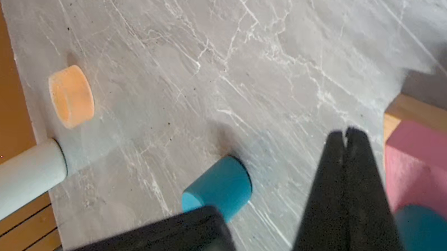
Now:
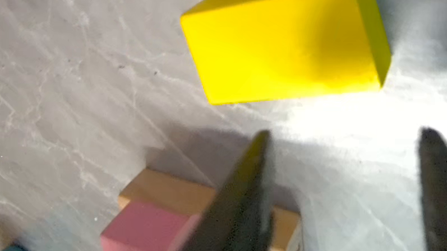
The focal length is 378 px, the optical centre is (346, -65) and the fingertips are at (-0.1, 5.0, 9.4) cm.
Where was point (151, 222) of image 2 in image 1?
[440, 144]
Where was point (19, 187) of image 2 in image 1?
[247, 100]
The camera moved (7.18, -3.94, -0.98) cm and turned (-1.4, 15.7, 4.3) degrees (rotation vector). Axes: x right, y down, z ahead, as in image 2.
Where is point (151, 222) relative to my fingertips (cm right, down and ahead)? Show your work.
Same point in image 1: (440, 144)
Lens distortion: small
With the camera's turn undone = (440, 144) rotated by (1.4, -15.7, -4.3) degrees = (348, 122)
Parallax in x = 348 - 151 = 197 px
Pixels from centre = 348 - 346 = 2 px
Depth = (focal length × move right - pixels from centre × move ahead) / parallax = (378 × 7.18 - 2 × (-0.98)) / 197 = (2714.04 - (-1.96)) / 197 = 2716 / 197 = 13.8 cm
Right of the camera ≈ -7.1 cm
Down from the camera ≈ 9.9 cm
Offset = (right, down, depth) - fingertips = (-7.1, 9.9, 13.8) - (-0.1, 5.0, 9.4) = (-7.0, 4.9, 4.4) cm
If I closed now, would that point be between the fingertips? no
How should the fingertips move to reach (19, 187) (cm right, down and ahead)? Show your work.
Same point in image 1: (247, 100)
Lens distortion: small
With the camera's turn undone = (247, 100) rotated by (1.4, -15.7, -4.3) degrees = (141, 119)
Parallax in x = 141 - 19 = 122 px
Pixels from centre = 141 - 346 = -205 px
Depth = (focal length × move right - pixels from centre × move ahead) / parallax = (378 × 7.18 - (-205) × (-0.98)) / 122 = (2714.04 - 200.9) / 122 = 2513.14 / 122 = 20.6 cm
Right of the camera ≈ -17.9 cm
Down from the camera ≈ 13.0 cm
Offset = (right, down, depth) - fingertips = (-17.9, 13.0, 20.6) - (-0.1, 5.0, 9.4) = (-17.8, 8.0, 11.2) cm
If I closed now, would that point be between the fingertips? no
